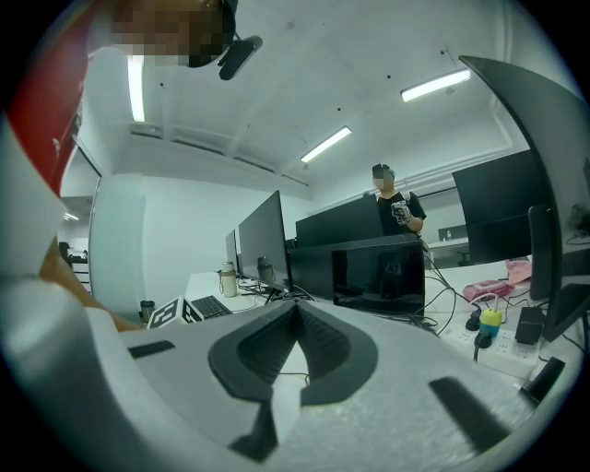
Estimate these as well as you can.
hey which is further back, the surface at <415, 237> or the surface at <195, 213>
Tell me briefly.
The surface at <195, 213> is farther.
What's the camera's distance to the surface at <354, 238> (m)? Tell me briefly.
0.7m from the camera.
distance camera the surface at <244, 191>
I need it in m. Tell me briefly.
About 3.4m.
So how far away from us is the surface at <171, 263> in this picture (m)? Tell me briefly.
The depth is 2.1m.
What's the distance from my viewpoint to the surface at <275, 214> (m)? Tell me briefly.
Looks like 0.5m.
